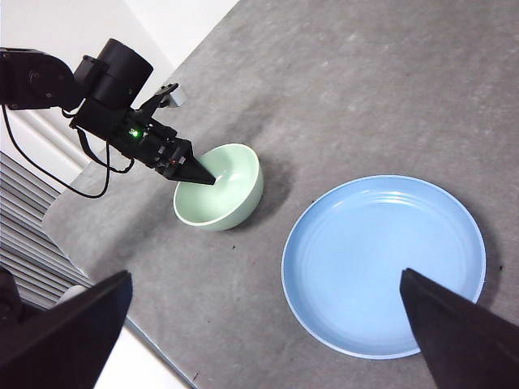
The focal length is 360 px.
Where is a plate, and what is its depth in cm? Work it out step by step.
Position in the image: (385, 263)
Opposite edges: (306, 329), (456, 199)
Apparent size = √((456 - 306)² + (329 - 199)²) = 198 px
Real size ≈ 19.5 cm
Depth = focal length · real size / apparent size = 360 · 19.5 / 198 = 35.5 cm
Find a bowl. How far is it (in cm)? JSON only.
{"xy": [222, 190], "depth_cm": 54.5}
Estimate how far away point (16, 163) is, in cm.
130.1
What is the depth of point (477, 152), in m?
0.411
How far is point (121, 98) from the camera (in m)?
0.441
